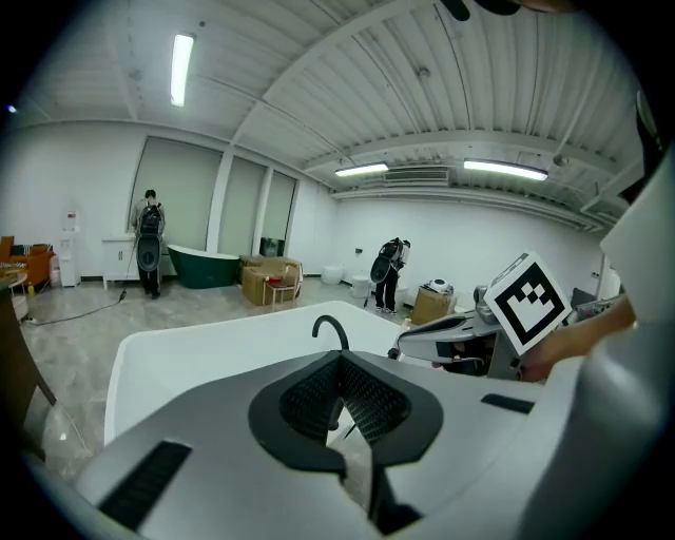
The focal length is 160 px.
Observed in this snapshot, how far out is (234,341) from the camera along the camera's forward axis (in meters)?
0.743

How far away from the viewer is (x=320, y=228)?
4575 millimetres

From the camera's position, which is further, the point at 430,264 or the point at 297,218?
the point at 297,218

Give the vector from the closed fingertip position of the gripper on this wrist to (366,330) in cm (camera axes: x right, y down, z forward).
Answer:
(22.0, 43.0, 110.3)

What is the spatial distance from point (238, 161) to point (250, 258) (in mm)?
2123

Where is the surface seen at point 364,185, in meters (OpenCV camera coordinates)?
(0.702, -2.263, 3.898)

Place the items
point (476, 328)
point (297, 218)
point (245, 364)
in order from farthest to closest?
point (297, 218), point (245, 364), point (476, 328)

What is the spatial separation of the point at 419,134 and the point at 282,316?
9.316 feet

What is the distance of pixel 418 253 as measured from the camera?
337.9 centimetres

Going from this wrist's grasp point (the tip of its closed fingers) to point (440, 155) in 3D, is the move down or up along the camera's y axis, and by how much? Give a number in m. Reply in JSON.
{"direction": "up", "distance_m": 1.995}

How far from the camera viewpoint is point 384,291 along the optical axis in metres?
3.085

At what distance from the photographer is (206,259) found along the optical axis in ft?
7.049

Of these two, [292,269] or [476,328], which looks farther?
[292,269]

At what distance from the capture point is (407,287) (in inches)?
130.59

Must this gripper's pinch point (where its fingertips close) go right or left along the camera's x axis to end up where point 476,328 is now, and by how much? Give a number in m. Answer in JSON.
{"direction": "right", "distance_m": 0.131}

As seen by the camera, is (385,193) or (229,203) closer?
(229,203)

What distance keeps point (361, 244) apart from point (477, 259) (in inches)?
110.04

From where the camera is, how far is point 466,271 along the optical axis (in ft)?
9.065

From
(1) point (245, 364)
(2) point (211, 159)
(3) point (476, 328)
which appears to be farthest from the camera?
(2) point (211, 159)

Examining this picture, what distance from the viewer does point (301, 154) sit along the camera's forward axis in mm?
3028

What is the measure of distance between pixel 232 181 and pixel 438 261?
4.666 meters

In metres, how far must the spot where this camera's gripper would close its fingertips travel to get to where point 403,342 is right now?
0.124

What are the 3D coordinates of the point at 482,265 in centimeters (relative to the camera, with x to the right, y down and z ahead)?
(291.7, -10.0, 256.3)

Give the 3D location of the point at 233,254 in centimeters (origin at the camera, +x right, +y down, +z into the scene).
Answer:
(-228.7, -34.1, 312.3)

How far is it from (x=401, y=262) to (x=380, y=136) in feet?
7.256

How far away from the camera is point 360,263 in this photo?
430.4 centimetres

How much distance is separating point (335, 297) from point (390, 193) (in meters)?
2.650
